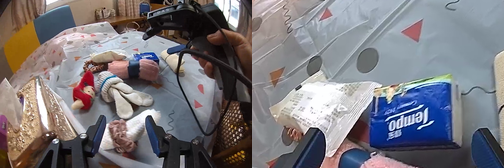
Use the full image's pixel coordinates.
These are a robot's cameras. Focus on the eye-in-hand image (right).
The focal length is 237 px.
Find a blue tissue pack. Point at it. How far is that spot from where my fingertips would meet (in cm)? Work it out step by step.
Where the fingertips would meet: at (399, 130), depth ≈ 12.9 cm
Blue tissue pack: at (415, 112), depth ≈ 17.4 cm
Forward = object depth - fingertip depth = 17.4 - 12.9 = 4.5 cm
Right of the fingertips ≈ 1.2 cm
Down from the fingertips ≈ -0.1 cm
Straight-line distance = √(forward² + right² + down²) = √(4.5² + 1.2² + (-0.1)²) = 4.7 cm
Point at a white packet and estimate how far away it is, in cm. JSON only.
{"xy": [326, 108], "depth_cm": 19.5}
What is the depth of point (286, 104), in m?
0.231
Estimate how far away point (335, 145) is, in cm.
18.0
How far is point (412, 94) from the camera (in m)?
0.183
